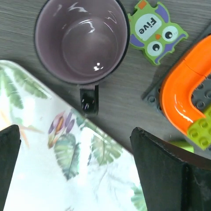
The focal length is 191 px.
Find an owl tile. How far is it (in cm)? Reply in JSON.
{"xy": [154, 31], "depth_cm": 22.2}
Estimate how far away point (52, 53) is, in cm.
21.0
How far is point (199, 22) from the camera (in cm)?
22.8
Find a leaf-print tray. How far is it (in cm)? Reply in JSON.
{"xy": [26, 145], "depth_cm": 28.8}
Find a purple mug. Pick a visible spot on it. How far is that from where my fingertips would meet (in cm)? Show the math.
Where the fingertips would meet: at (74, 130), depth ≈ 14.9 cm
Purple mug: at (81, 42), depth ≈ 25.4 cm
Forward = object depth - fingertip depth = 25.4 - 14.9 = 10.5 cm
Right of the fingertips ≈ 0.7 cm
Down from the fingertips ≈ -10.5 cm
Distance = √(forward² + right² + down²) = √(10.5² + 0.7² + (-10.5)²) = 14.9 cm
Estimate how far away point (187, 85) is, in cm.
21.9
